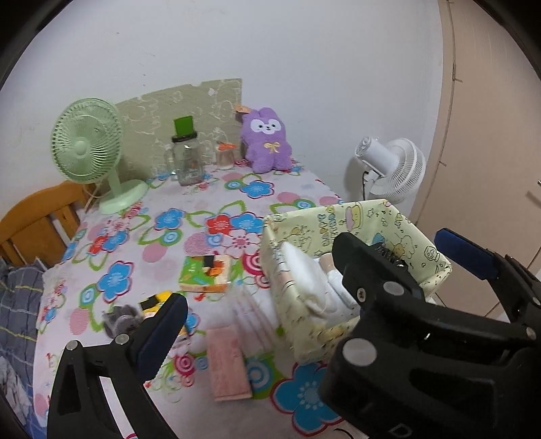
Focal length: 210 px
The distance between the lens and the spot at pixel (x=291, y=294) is seventeen centimetres.
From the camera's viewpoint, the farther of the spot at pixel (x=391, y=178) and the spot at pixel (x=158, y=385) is the spot at pixel (x=391, y=178).
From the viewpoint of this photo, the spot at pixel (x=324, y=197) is forty-eight centimetres away.
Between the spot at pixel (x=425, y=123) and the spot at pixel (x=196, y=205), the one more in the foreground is the spot at pixel (x=196, y=205).
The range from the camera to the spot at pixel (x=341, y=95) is sixty-three centimetres.
